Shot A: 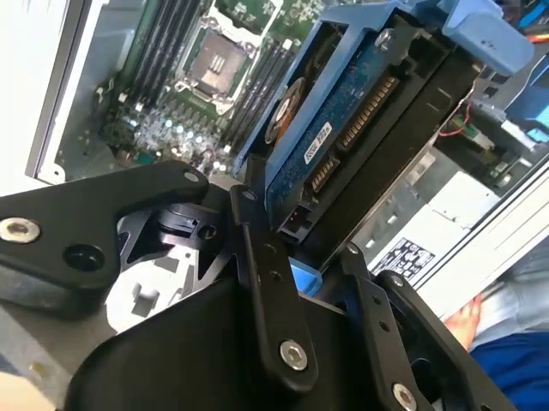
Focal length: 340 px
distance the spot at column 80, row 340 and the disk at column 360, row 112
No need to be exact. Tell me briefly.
About 9cm.
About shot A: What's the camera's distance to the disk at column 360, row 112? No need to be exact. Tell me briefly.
Close to 10cm.
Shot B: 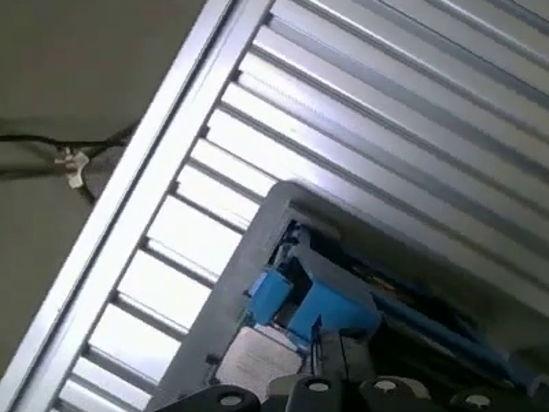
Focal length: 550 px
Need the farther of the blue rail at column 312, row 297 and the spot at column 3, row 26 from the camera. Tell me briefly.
It would be the spot at column 3, row 26.
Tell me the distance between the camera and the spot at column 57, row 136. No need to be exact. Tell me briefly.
111cm.
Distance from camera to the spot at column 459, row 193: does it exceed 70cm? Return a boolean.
false
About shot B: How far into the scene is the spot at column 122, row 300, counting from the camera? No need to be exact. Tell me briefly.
About 35cm from the camera.
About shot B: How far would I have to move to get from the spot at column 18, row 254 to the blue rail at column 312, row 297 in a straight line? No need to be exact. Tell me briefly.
114cm
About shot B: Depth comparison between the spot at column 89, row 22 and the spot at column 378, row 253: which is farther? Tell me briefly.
Farther: the spot at column 89, row 22
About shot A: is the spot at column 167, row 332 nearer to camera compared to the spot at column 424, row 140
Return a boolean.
true
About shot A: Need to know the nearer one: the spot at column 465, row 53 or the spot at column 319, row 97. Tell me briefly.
The spot at column 465, row 53 is nearer the lens.
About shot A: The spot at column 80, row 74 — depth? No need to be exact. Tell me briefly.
Maybe 27cm.
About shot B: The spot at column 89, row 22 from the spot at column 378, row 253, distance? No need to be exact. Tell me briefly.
It comes to 96cm.
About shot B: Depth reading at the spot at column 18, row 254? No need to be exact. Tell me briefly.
Its depth is about 117cm.
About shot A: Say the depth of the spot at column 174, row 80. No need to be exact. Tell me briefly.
Estimated at 41cm.
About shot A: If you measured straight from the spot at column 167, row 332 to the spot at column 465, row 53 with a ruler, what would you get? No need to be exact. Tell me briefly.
Roughly 10cm.
